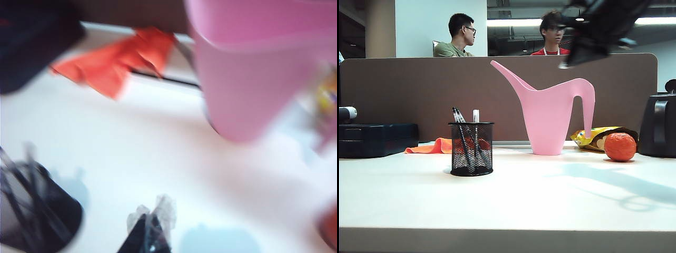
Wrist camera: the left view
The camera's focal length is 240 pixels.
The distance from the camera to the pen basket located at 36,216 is 25.7cm.
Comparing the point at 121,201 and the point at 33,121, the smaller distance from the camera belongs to the point at 121,201.
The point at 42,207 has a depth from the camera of 26.0cm.
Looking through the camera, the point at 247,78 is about 22.8cm away.
